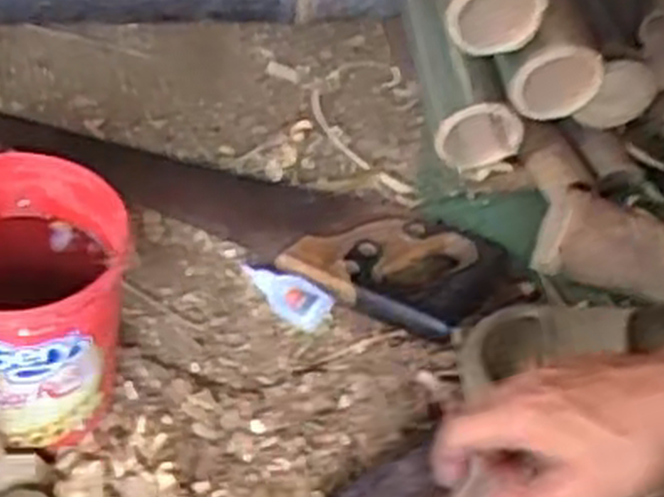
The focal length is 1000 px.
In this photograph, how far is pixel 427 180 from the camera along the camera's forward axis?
916mm

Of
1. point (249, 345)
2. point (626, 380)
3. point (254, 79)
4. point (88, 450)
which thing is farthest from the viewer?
point (254, 79)

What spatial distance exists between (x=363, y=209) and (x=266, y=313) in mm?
146

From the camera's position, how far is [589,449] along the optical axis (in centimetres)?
51.3

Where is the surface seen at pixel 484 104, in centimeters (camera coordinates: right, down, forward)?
(12.6, -12.0, 85.1)

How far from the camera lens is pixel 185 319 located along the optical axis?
75.7 cm

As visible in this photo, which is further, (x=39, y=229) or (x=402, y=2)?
(x=402, y=2)

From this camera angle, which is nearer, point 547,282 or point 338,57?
point 547,282

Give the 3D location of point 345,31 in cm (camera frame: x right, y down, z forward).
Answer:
(1.3, -22.0, 101.0)

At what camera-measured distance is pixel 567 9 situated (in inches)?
32.08

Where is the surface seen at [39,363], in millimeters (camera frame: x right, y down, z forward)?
(-175, 69, 590)

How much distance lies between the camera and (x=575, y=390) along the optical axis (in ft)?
1.723

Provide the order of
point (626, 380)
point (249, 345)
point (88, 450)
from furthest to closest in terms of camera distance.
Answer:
point (249, 345) > point (88, 450) > point (626, 380)

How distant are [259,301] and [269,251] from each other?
0.164 ft

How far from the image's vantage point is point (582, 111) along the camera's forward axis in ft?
2.806

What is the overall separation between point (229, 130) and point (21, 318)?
40.3 cm

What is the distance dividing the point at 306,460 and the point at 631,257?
0.975 ft

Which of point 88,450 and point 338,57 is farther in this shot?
point 338,57

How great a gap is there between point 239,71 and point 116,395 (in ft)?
1.297

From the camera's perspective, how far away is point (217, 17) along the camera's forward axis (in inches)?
37.85

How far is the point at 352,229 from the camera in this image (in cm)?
82.2

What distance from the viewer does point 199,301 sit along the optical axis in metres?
0.770

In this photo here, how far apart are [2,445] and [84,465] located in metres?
0.055
